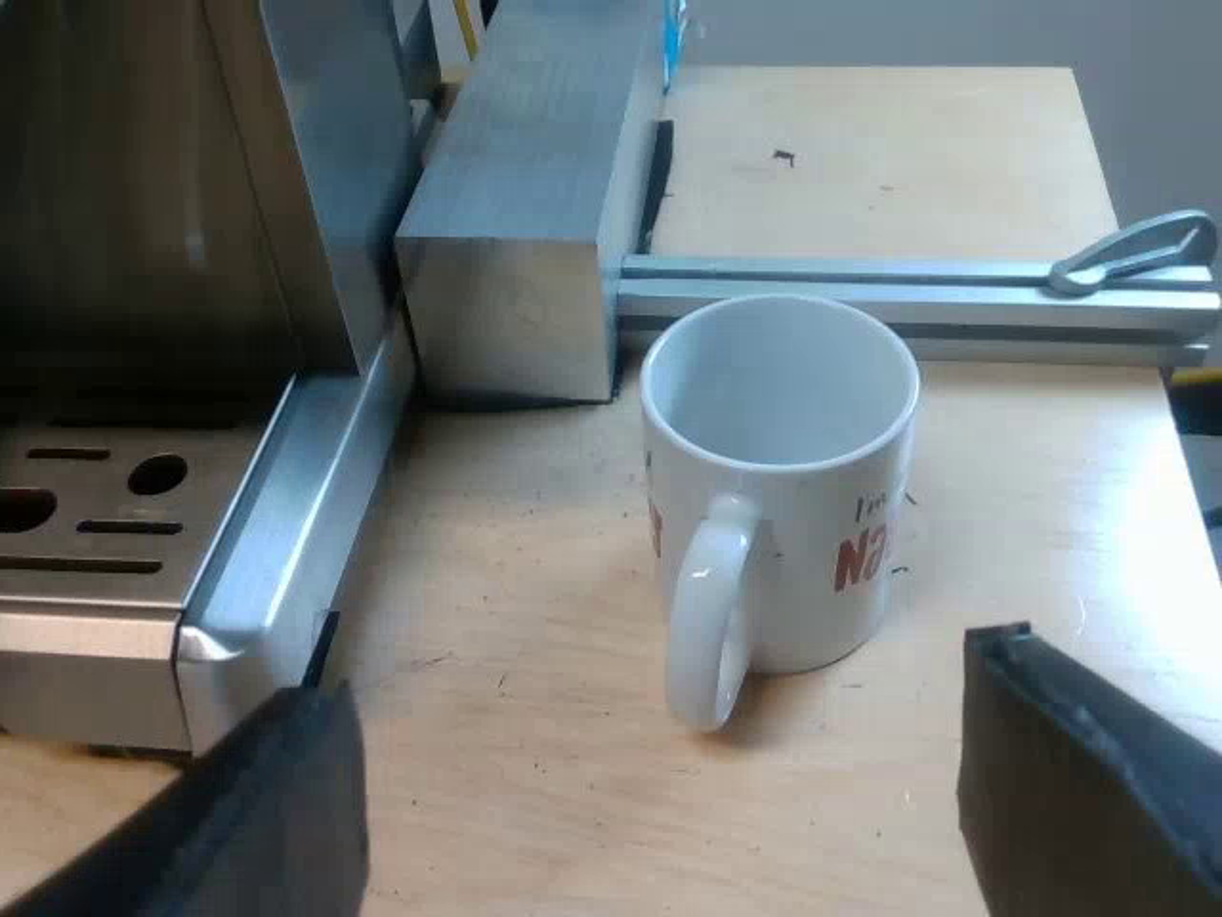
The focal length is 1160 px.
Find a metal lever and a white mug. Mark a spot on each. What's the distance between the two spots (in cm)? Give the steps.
Metal lever: at (1137, 249), depth ≈ 46.3 cm
White mug: at (779, 499), depth ≈ 31.9 cm
Gap across the image ≈ 18.6 cm
Depth gap = 46.3 - 31.9 = 14.4 cm
Distance = √(gap across the image² + depth gap²) = √(18.6² + 14.4²) = 23.5 cm
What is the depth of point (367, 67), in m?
0.424
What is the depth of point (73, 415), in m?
0.404
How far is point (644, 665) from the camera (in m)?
0.384
